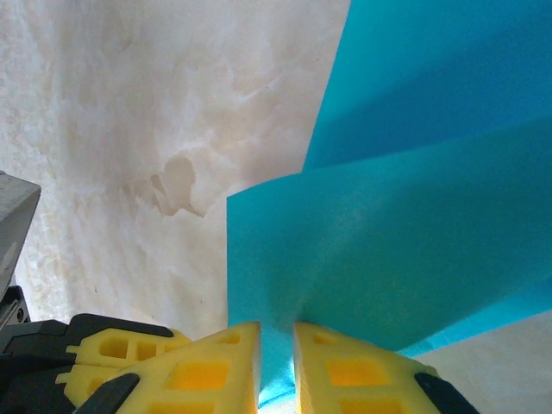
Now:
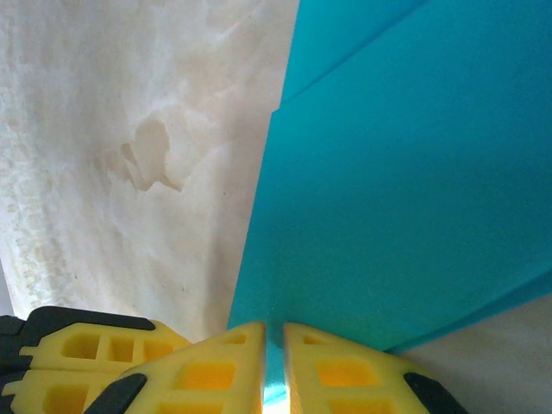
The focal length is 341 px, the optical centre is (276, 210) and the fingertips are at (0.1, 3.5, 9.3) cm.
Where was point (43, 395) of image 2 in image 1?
[87, 385]
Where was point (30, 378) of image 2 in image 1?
[76, 371]
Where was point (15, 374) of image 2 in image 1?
[64, 367]
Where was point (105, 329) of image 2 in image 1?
[132, 334]
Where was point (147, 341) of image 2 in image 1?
[166, 346]
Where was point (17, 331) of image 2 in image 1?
[63, 333]
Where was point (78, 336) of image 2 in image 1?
[110, 339]
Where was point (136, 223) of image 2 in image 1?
[160, 243]
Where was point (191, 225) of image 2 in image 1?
[211, 246]
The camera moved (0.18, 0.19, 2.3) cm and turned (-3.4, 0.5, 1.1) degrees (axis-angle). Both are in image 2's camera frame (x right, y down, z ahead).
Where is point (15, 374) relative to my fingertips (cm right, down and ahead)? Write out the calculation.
In image 1: (64, 367)
Lens distortion: small
With the camera's turn undone = (64, 367) rotated by (3.4, -0.5, -1.1) degrees = (68, 348)
Parallax in x = 68 − 15 = 53 px
Pixels from centre = 68 − 276 = -208 px
Depth = (focal length × move right − pixels from centre × move ahead) ÷ parallax = (341 × 0.18 − (-208) × 2.3) ÷ 53 = (61.38 − (-478.4)) ÷ 53 = 539.78 ÷ 53 = 10.2 cm
Right of the camera = (x − centre x) × depth ÷ focal length = (15 − 276) × 10.2 ÷ 341 = -7.8 cm
Down from the camera = (y − centre y) × depth ÷ focal length = (374 − 210) × 10.2 ÷ 341 = 4.9 cm
From the fingertips = (right, down, depth) − fingertips = (-7.8, 4.9, 10.2) − (0.1, 3.5, 9.3) = (-7.9, 1.4, 0.9) cm
Between the fingers? no
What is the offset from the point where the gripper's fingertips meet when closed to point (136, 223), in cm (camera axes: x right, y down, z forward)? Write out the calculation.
In image 1: (160, 243)
Lens distortion: small
With the camera's turn undone = (160, 243) rotated by (3.4, -0.5, -1.1) degrees = (158, 225)
Parallax in x = 158 − 136 = 22 px
Pixels from centre = 158 − 276 = -118 px
Depth = (focal length × move right − pixels from centre × move ahead) ÷ parallax = (341 × 0.18 − (-118) × 2.3) ÷ 22 = (61.38 − (-271.4)) ÷ 22 = 332.78 ÷ 22 = 15.1 cm
Right of the camera = (x − centre x) × depth ÷ focal length = (136 − 276) × 15.1 ÷ 341 = -6.2 cm
Down from the camera = (y − centre y) × depth ÷ focal length = (223 − 210) × 15.1 ÷ 341 = 0.6 cm
From the fingertips = (right, down, depth) − fingertips = (-6.2, 0.6, 15.1) − (0.1, 3.5, 9.3) = (-6.3, -2.9, 5.8) cm
Between the fingers? no
